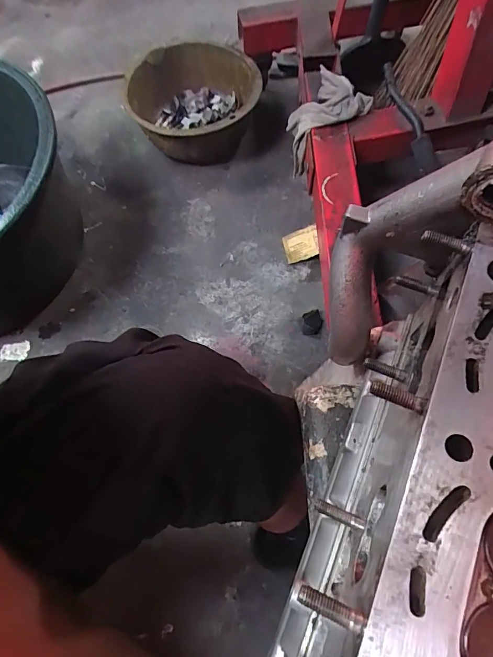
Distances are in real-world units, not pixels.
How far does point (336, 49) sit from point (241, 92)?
0.830 ft

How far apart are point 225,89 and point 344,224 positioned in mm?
967

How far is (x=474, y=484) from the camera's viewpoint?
16.0cm

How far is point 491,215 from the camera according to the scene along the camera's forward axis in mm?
200

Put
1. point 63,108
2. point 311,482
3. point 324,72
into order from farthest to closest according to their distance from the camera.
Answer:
1. point 63,108
2. point 324,72
3. point 311,482

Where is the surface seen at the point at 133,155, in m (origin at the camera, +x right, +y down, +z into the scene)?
(-0.302, -0.464, 1.039)

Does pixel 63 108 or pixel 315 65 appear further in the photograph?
pixel 63 108

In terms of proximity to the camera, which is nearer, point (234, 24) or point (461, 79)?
point (461, 79)

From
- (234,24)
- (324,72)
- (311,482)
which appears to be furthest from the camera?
(234,24)

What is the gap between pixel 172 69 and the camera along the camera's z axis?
3.349 feet

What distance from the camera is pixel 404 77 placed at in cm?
87.8

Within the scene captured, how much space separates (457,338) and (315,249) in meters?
0.678

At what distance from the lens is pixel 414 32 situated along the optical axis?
98.8cm

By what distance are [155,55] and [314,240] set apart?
2.191 ft

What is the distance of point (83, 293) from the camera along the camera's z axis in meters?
0.843

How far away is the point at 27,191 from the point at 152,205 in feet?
1.227

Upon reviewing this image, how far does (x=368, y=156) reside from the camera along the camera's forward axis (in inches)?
31.72

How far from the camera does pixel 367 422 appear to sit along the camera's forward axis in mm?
278

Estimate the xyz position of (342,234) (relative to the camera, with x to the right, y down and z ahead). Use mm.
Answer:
(70, -69, 283)

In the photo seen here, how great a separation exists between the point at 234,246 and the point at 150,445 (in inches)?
25.94

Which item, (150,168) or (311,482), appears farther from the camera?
(150,168)

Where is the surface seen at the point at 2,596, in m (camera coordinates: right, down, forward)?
(-0.177, 0.195, 0.282)

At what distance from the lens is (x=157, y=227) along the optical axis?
0.942 meters
